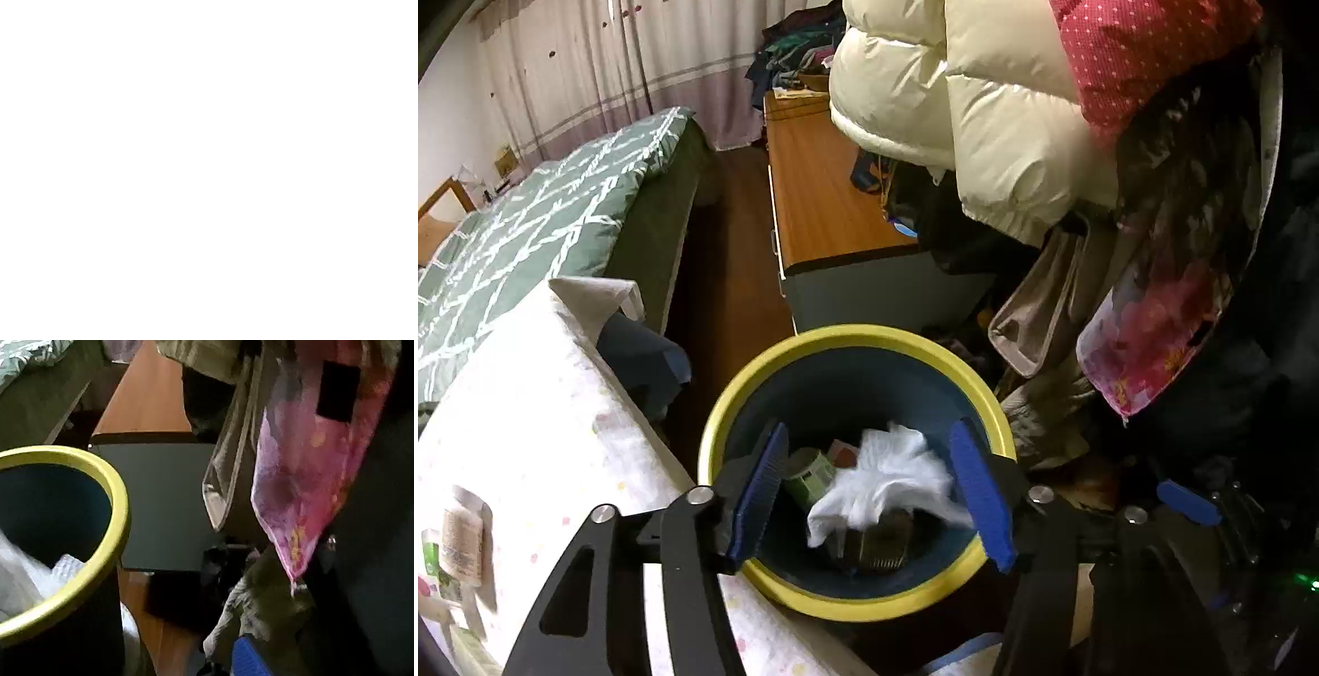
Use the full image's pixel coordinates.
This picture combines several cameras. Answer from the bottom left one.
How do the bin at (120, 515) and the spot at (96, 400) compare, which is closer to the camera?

the bin at (120, 515)

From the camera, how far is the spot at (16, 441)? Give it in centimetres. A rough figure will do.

106 centimetres

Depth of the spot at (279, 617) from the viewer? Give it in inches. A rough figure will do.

13 inches

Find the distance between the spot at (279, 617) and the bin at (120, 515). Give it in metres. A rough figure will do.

0.20 metres

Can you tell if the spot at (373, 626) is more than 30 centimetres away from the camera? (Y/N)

N

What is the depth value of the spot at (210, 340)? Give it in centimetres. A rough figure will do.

24 centimetres

